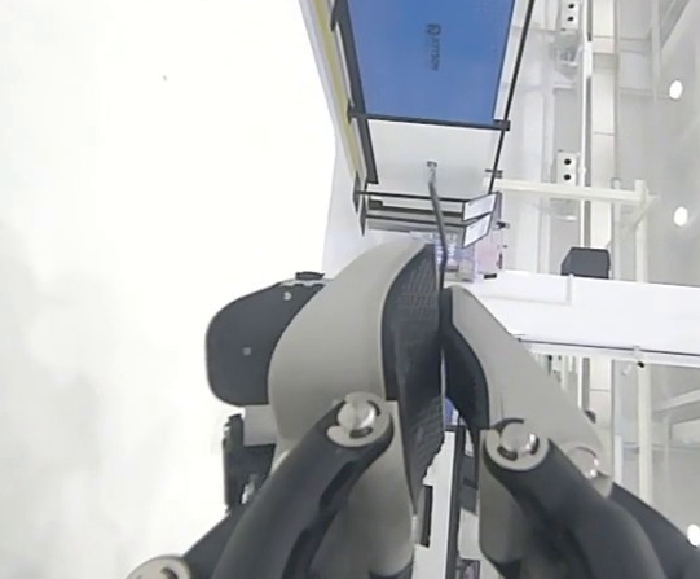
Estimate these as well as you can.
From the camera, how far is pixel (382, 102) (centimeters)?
326.6cm.

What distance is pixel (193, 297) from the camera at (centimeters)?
42.7cm.

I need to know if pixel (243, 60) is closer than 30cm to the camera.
No.

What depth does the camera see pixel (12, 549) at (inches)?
10.3in.

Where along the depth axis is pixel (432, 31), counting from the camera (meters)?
2.658m.

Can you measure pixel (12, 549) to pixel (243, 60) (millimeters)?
346mm.

